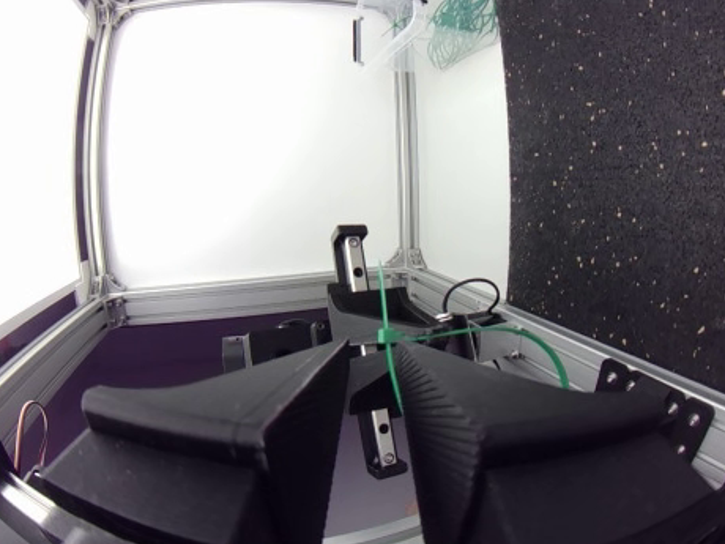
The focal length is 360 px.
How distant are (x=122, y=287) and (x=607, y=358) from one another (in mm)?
908

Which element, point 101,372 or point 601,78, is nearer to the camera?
point 601,78

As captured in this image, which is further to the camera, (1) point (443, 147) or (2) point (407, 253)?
(2) point (407, 253)

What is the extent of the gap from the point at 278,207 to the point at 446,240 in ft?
1.25

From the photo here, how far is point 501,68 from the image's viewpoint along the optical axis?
484 mm

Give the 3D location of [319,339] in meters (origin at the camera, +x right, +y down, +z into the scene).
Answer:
(-0.027, 0.043, 0.223)

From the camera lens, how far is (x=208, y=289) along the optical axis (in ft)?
2.43

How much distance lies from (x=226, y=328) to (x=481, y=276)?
2.62 meters

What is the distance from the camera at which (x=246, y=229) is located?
2.553 feet

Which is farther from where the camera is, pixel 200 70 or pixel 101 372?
pixel 101 372

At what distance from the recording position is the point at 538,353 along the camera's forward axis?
0.45 meters

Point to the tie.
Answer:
[383, 309]

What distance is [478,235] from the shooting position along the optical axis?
2.061 ft

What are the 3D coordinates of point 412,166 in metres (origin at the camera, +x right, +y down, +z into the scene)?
(0.118, -0.253, 0.828)

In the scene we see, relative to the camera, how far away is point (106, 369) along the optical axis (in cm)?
222.7

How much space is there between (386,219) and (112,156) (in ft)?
2.26

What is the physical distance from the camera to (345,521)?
4.028 ft

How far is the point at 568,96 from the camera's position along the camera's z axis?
361mm
